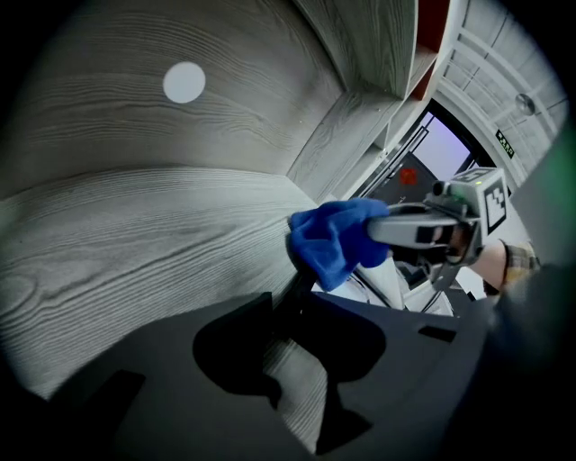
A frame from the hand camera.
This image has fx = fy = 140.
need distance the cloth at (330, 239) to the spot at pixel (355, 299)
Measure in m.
0.090m.
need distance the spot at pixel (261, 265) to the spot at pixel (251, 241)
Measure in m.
0.029m.
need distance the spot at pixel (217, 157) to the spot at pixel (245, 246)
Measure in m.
0.169m.
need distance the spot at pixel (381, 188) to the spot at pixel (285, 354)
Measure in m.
3.388m.
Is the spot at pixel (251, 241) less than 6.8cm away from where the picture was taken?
No.
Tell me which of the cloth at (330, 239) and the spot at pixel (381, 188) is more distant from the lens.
The spot at pixel (381, 188).
